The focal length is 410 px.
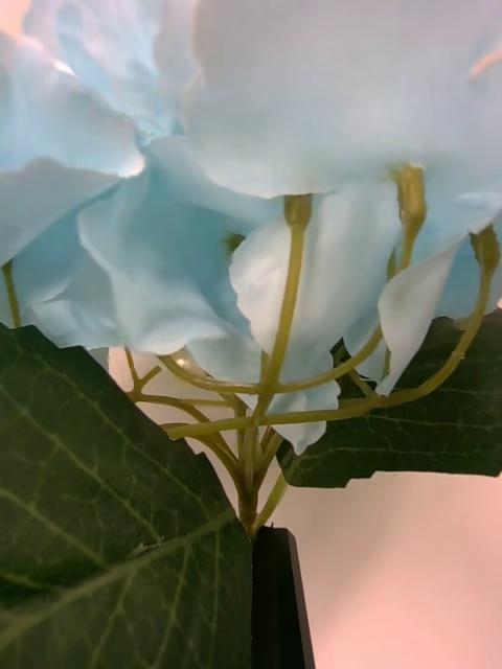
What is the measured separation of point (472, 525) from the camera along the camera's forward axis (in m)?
0.201

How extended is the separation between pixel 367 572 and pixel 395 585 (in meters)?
0.016

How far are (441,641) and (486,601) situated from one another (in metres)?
0.029

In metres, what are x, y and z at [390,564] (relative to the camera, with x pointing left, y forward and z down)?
(-0.068, 0.196, 0.111)

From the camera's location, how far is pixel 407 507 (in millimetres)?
198

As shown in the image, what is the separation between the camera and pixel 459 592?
19.9 cm

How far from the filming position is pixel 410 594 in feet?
0.644

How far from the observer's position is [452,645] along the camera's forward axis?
19.6 cm

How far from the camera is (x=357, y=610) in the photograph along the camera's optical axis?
0.194 m

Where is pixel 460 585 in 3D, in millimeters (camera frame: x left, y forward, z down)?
(-104, 199, 124)

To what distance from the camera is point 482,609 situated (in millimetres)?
199

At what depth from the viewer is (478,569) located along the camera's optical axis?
0.200m

